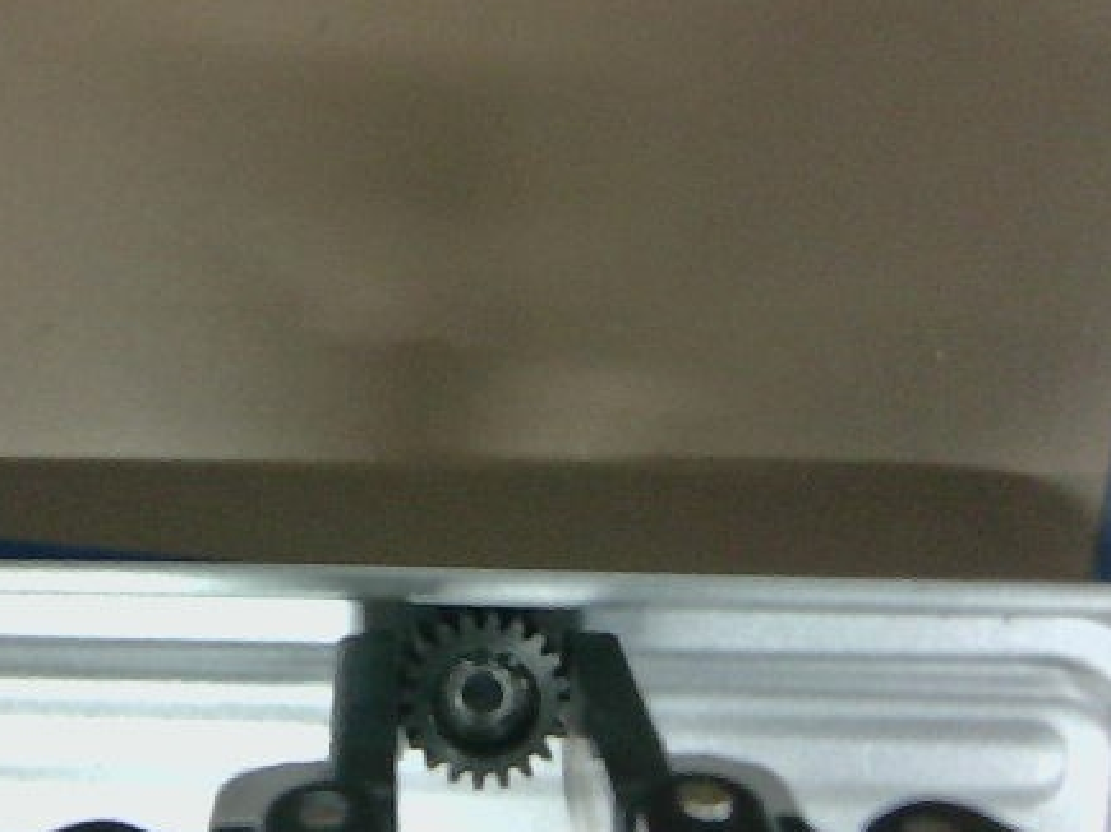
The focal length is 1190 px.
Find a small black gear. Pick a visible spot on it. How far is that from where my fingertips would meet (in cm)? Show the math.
Where the fingertips would meet: at (478, 713), depth ≈ 16.0 cm
Small black gear: at (483, 692), depth ≈ 14.8 cm
Ahead = object depth − fingertip depth = 14.8 − 16.0 = -1.2 cm
Right of the fingertips ≈ 0.0 cm
Down from the fingertips ≈ -0.7 cm
Distance = √(ahead² + right² + down²) = √((-1.2)² + 0.0² + (-0.7)²) = 1.4 cm
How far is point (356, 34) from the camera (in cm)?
14.9
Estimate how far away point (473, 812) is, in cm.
15.8
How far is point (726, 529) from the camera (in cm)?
15.8
